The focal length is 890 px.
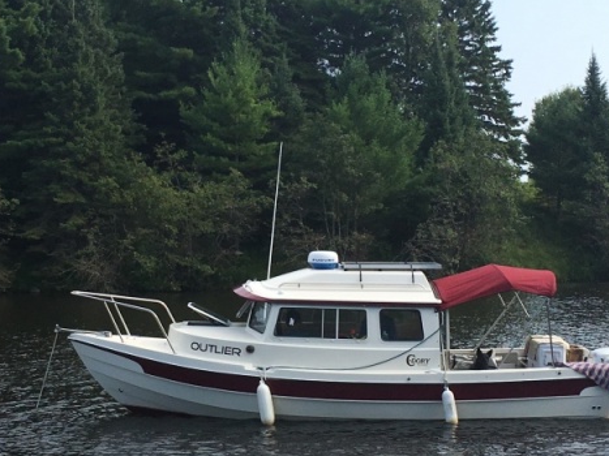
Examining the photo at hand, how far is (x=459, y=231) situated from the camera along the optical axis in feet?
207

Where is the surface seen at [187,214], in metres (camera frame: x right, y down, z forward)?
(-7.88, -0.92, 59.63)

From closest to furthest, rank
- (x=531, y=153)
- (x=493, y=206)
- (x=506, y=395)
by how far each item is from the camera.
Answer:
(x=506, y=395) < (x=493, y=206) < (x=531, y=153)

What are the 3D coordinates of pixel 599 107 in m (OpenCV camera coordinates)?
(24.05, -9.84, 74.09)

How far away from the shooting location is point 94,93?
61.6 m

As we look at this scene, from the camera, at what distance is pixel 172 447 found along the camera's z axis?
783 inches

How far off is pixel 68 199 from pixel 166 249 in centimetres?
720

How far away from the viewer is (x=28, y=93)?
2520 inches

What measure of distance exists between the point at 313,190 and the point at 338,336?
42156mm

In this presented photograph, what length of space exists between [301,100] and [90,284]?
964 inches

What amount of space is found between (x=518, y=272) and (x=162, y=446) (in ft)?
32.5

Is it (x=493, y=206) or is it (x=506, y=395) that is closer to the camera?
(x=506, y=395)

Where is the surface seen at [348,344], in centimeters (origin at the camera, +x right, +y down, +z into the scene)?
(111, 292, 2227)

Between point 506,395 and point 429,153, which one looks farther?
point 429,153

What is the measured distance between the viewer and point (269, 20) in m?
78.4

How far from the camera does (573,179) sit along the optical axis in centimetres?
7304

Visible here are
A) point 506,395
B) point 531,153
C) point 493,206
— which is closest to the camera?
point 506,395

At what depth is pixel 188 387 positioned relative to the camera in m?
21.9

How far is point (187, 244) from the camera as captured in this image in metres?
60.6

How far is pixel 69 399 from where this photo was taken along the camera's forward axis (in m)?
24.9

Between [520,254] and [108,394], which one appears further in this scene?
[520,254]

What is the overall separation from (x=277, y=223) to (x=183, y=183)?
7649 millimetres

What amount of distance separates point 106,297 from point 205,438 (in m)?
5.00
